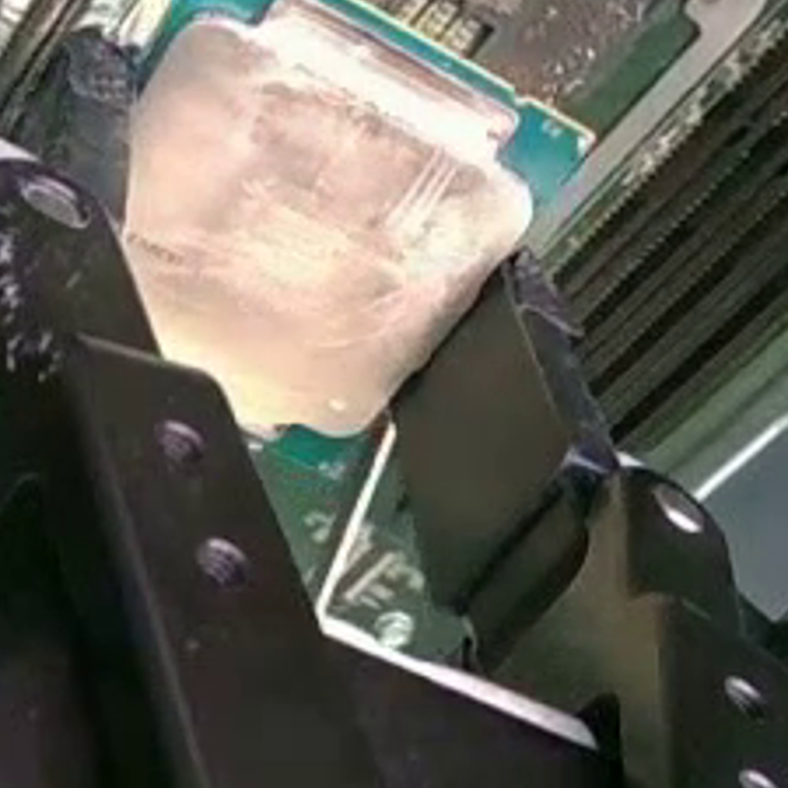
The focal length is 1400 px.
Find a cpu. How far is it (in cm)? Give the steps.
Location: (313, 225)
Endpoints: (133, 110), (468, 307)
Size in pixels = sqrt((468 - 133)^2 + (307 - 110)^2) = 389 px
Actual size: about 4.2 cm
Distance from the camera = focal length * actual size / size in pixels = 1400 * 4.2 / 389 = 15.1 cm
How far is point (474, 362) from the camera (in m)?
0.146
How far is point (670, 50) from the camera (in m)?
0.202
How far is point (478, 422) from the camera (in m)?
0.141
